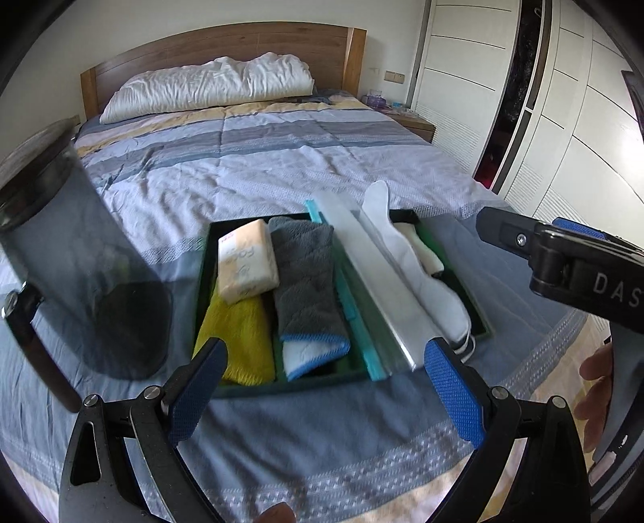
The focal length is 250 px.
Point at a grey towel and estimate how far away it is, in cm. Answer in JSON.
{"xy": [307, 309], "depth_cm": 20.3}
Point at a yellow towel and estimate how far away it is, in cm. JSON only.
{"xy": [240, 324], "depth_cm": 21.1}
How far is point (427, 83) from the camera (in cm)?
127.2
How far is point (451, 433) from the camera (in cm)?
18.2
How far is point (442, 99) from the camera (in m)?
1.21
